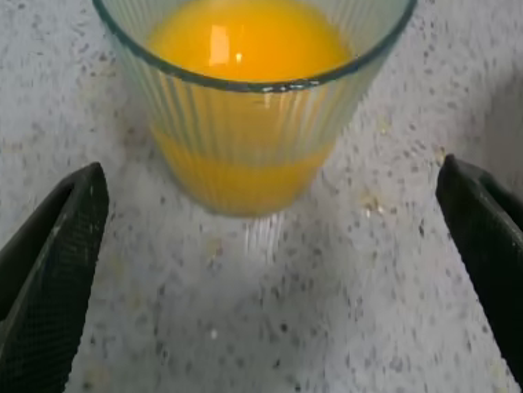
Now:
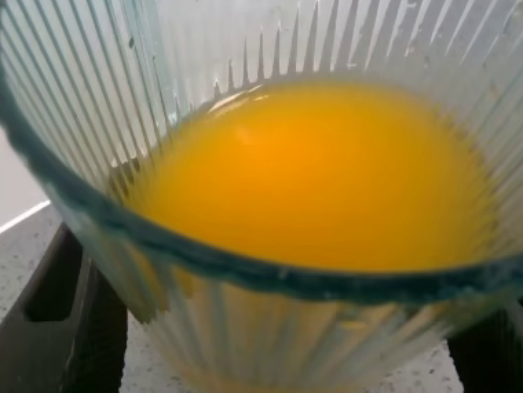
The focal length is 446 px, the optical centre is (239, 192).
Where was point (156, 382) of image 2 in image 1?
[100, 142]
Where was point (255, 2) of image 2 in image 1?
out of view
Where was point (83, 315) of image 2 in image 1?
on the gripper
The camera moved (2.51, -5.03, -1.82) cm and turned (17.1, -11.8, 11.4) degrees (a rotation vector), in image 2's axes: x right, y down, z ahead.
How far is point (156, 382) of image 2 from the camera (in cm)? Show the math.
In image 1: (100, 142)
Lens distortion: small
With the camera's turn undone = (100, 142) rotated by (-17.1, 11.8, -11.4) degrees = (201, 294)
Shift in y = 294 − 382 = -88 px
Pixels from centre = 294 − 192 = 102 px
Depth = (focal length × move down − pixels from centre × move ahead) / shift = (446 × (-5.03) − 102 × (-1.82)) / (-88) = (-2243.38 − (-185.64)) / (-88) = -2057.74 / (-88) = 23.4 cm
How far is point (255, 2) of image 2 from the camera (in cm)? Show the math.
In image 1: out of view, so can't triangulate
Estimated depth ≈ 11.1 cm
